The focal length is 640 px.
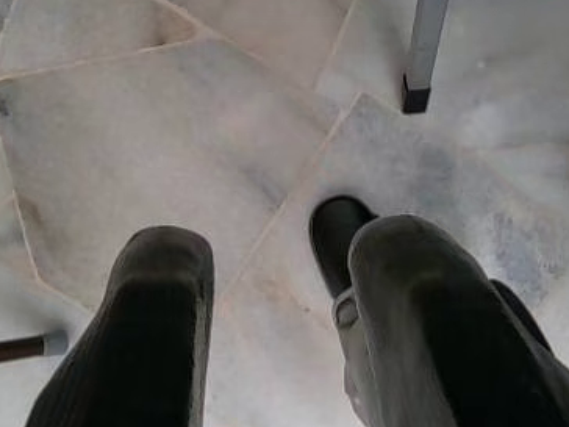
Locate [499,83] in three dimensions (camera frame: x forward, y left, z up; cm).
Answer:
(61.8, -20.5, 12.4)

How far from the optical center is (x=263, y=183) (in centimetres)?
63.0

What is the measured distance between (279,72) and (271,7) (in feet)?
0.207

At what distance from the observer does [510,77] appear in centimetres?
61.8

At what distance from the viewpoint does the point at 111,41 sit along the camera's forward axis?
24.35 inches

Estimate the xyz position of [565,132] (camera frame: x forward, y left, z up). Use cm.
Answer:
(62.3, -26.9, 7.8)

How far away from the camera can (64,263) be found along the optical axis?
0.642 meters

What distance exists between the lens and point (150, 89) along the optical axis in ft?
2.042

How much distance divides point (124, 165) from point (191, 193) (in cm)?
7.4

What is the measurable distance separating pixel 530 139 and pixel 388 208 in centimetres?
15.0

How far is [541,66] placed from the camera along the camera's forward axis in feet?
2.024

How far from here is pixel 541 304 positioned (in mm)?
640

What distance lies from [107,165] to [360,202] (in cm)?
25.6

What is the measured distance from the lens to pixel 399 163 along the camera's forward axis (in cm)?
62.6

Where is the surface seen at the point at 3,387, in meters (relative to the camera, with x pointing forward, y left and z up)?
(0.656, 0.299, -0.186)

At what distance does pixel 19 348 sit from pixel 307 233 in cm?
30.4

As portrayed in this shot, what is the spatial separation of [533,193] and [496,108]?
0.090 metres

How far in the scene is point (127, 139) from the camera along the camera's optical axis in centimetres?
62.8
